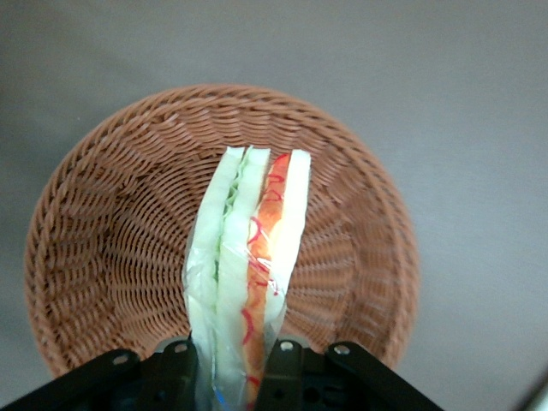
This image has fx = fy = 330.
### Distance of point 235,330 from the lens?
11.5 cm

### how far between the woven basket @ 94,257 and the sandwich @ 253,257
21.7 cm

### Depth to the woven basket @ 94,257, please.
27.9 cm

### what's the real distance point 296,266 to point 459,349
17.4 cm

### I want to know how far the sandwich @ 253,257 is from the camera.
11.9 cm

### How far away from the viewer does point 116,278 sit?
28.3 cm

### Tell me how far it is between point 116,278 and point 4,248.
11.1 cm

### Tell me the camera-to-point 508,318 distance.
30.2 cm

